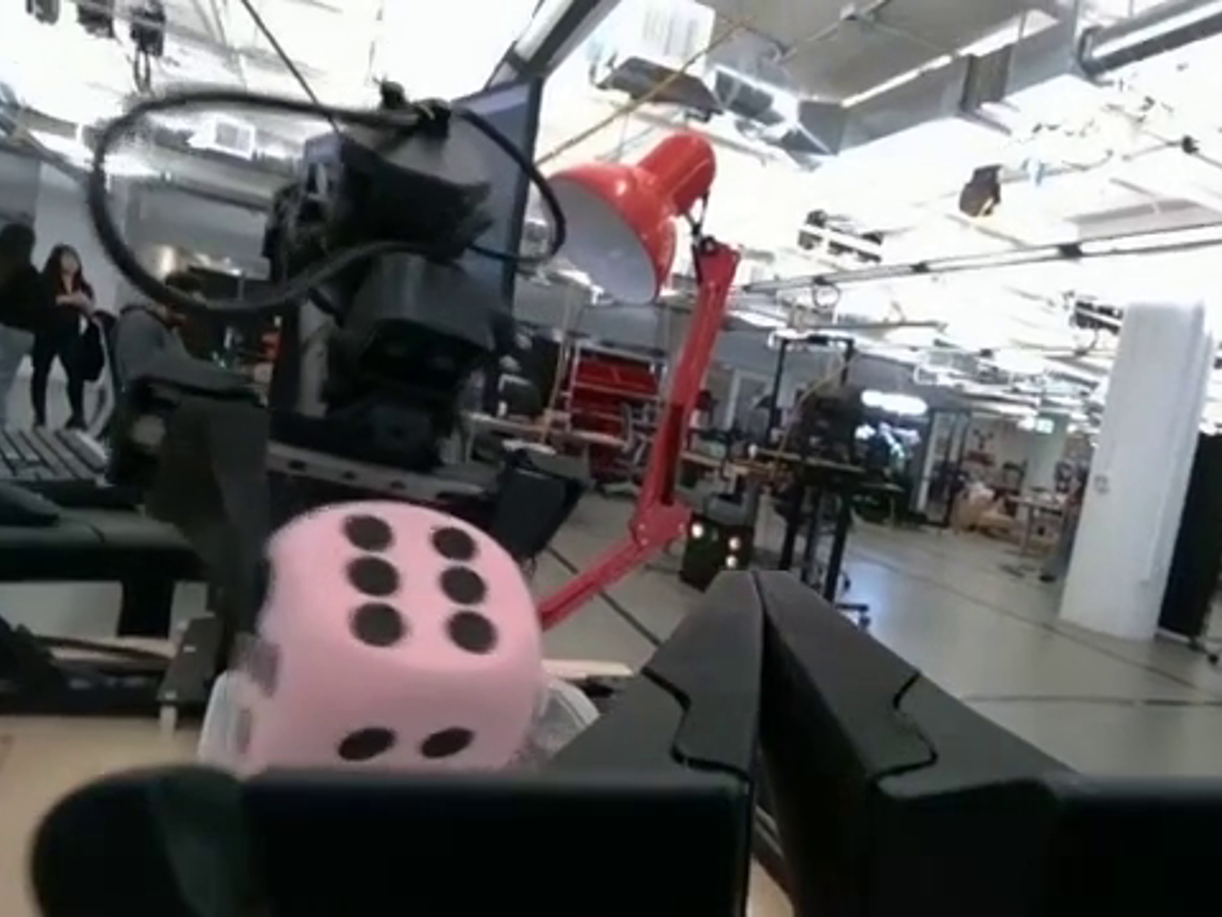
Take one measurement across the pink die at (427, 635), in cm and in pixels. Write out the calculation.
Real span ≈ 8.5 cm
Edge pixels: (257, 637), (537, 634)
Span in the image = √((537 - 257)² + (637 - 634)²) = 280 px
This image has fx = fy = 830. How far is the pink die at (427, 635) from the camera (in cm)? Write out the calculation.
Depth = focal length × real span / span in the image = 830 × 8.5 / 280 = 25.2 cm
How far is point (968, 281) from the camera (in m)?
6.485
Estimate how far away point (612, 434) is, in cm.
592.4
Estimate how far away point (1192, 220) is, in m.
5.439
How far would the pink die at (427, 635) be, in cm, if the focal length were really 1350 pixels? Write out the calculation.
Depth = focal length × real span / span in the image = 1350 × 8.5 / 280 = 41.0 cm
